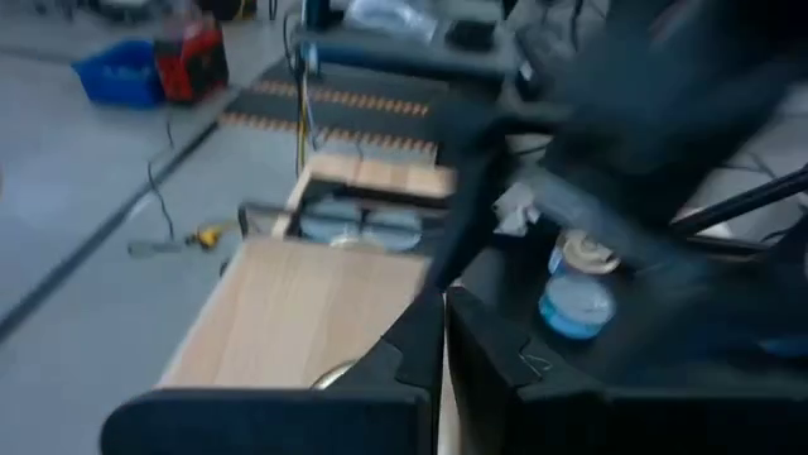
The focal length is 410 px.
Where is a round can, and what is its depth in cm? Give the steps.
Pixel: (576, 302)
Opposite edges: (549, 282), (601, 327)
Span in pixels = √((601 - 549)² + (327 - 282)²) = 69 px
True span ≈ 8.3 cm
Depth = focal length · true span / span in pixels = 410 · 8.3 / 69 = 49.3 cm
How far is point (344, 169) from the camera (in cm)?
72.7
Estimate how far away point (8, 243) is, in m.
1.594
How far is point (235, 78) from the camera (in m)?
2.903
